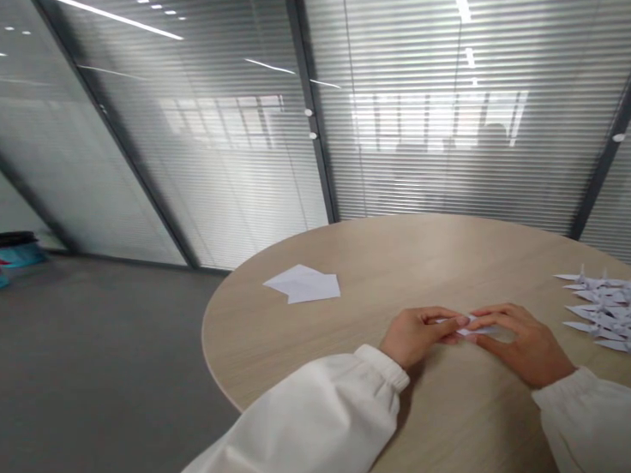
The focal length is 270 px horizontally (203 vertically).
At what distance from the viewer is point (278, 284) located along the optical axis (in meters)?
0.573

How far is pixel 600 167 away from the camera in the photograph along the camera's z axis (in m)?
0.713

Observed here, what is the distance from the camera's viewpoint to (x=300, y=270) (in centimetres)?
61.7

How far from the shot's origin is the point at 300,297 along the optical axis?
51.6 cm

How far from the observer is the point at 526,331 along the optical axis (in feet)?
0.750

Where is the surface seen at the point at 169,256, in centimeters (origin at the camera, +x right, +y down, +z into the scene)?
(-98.1, 19.9, 243.8)

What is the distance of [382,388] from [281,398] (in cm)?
9.4

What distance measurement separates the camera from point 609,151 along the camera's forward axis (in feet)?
2.248

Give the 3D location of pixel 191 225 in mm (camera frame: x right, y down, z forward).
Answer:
(-742, -90, 2139)

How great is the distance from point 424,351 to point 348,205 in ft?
3.805

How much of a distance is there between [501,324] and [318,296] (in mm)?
318

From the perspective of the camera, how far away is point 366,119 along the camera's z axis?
23.967 ft

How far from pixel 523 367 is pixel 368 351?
0.162 m

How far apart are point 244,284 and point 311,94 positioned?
1005 mm

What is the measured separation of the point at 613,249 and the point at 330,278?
3.649 ft

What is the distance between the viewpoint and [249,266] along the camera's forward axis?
2.209ft

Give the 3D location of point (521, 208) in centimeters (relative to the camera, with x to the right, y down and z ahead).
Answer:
(113.7, -22.7, 129.7)

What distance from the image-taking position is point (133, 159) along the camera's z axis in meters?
1.945
